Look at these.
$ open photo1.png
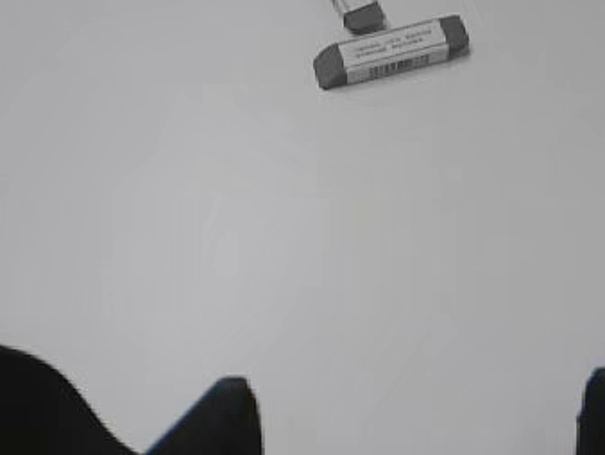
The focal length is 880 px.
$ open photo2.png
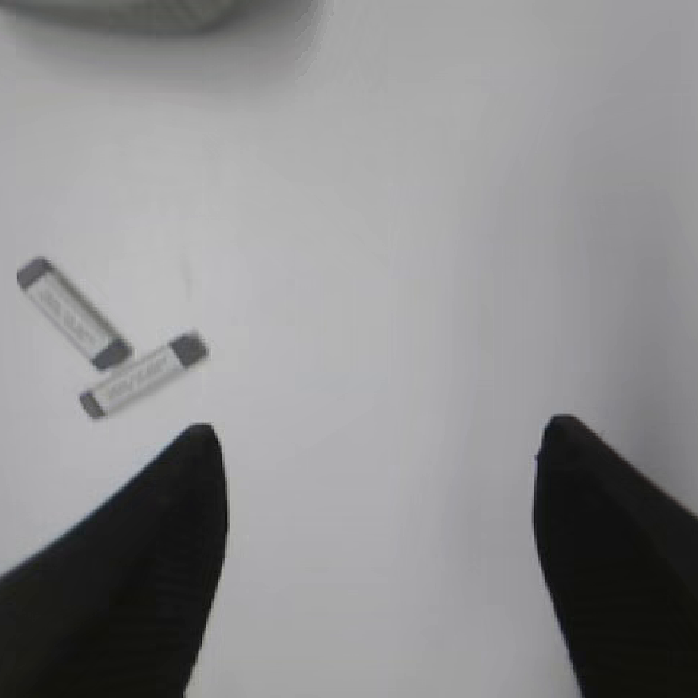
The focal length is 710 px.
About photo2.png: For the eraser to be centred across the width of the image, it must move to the right.
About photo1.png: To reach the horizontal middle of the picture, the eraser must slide left.
